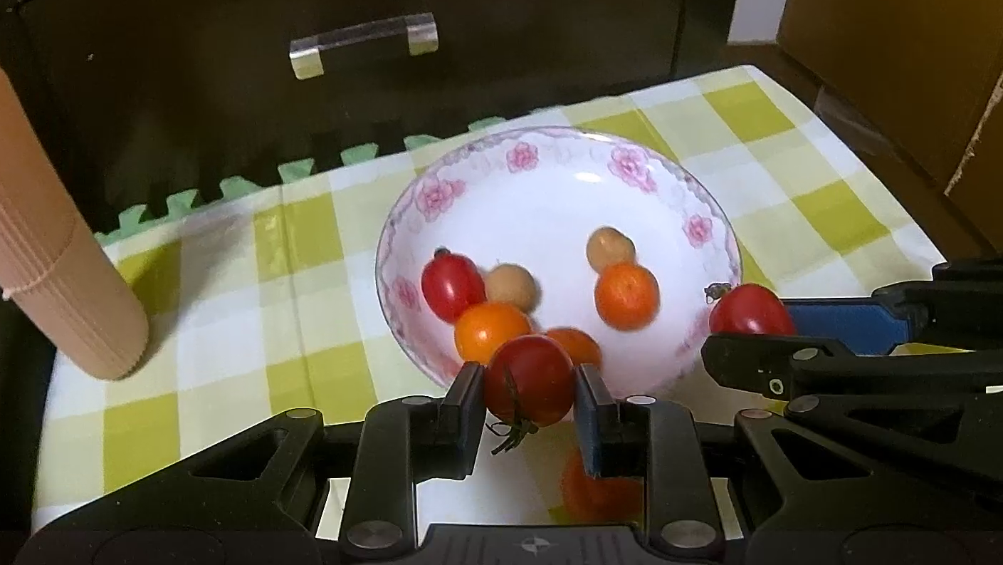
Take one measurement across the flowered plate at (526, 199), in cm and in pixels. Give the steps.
True span ≈ 18.4 cm
Edge pixels: (379, 247), (740, 272)
Span in the image = √((740 − 379)² + (272 − 247)²) = 362 px
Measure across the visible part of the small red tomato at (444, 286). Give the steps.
True span ≈ 2.9 cm
Edge pixels: (425, 300), (474, 265)
Span in the image = √((474 − 425)² + (300 − 265)²) = 60 px
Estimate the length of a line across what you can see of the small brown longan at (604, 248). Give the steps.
True span ≈ 2.4 cm
Edge pixels: (587, 255), (630, 240)
Span in the image = √((630 − 587)² + (255 − 240)²) = 46 px
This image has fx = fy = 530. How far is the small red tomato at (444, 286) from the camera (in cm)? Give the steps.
Distance from the camera = focal length × true span / span in the image = 530 × 2.9 / 60 = 25.6 cm
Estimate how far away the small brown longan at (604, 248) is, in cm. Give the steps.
Distance from the camera = focal length × true span / span in the image = 530 × 2.4 / 46 = 27.7 cm
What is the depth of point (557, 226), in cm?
30.8
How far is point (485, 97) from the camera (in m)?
0.366
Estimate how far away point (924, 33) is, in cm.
57.5
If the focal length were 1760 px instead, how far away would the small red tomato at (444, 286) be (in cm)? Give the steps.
Distance from the camera = focal length × true span / span in the image = 1760 × 2.9 / 60 = 85.1 cm
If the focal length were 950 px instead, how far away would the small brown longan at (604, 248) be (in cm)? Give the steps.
Distance from the camera = focal length × true span / span in the image = 950 × 2.4 / 46 = 49.6 cm
